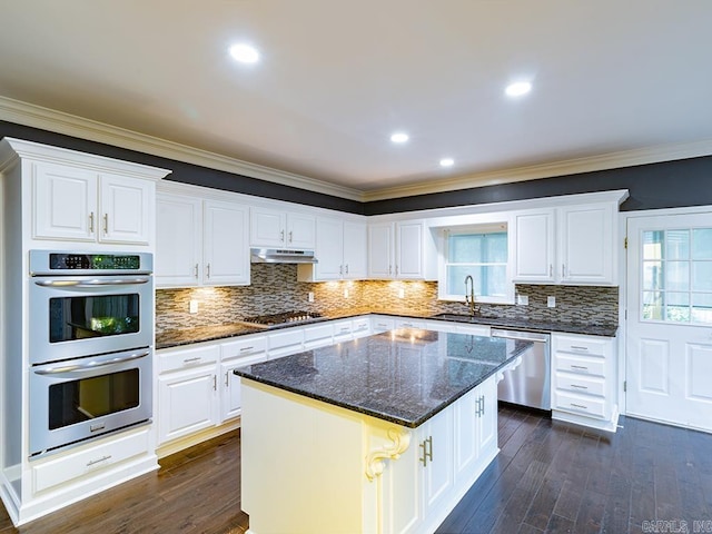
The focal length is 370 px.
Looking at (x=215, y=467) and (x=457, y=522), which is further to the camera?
(x=215, y=467)

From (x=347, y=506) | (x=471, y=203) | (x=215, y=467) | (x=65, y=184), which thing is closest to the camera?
(x=347, y=506)

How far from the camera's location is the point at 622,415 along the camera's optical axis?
12.8ft

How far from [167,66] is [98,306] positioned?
164cm

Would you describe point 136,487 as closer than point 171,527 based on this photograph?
No

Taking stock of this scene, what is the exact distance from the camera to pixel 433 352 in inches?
103

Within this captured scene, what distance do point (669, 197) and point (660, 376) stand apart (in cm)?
178

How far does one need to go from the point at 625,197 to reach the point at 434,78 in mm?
2742

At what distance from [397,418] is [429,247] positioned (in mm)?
3746

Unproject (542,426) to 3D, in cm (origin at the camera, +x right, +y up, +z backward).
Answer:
(180, -154, -362)

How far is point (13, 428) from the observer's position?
96.7 inches

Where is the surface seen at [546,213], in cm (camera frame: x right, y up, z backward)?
(206, 58, -404)

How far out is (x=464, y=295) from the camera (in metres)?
5.06

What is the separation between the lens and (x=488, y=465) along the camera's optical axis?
9.37 ft

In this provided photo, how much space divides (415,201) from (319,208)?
150cm

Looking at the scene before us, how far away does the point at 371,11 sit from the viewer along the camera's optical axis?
1723mm

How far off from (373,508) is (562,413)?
9.54 ft

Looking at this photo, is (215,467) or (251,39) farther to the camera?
(215,467)

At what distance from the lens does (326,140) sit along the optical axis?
3475mm

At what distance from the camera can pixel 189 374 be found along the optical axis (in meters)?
3.14

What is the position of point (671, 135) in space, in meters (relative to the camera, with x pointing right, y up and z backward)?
(2.79, 1.17, -3.31)

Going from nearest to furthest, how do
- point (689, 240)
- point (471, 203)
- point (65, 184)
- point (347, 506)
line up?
point (347, 506) → point (65, 184) → point (689, 240) → point (471, 203)

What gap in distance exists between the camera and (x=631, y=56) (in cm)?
208
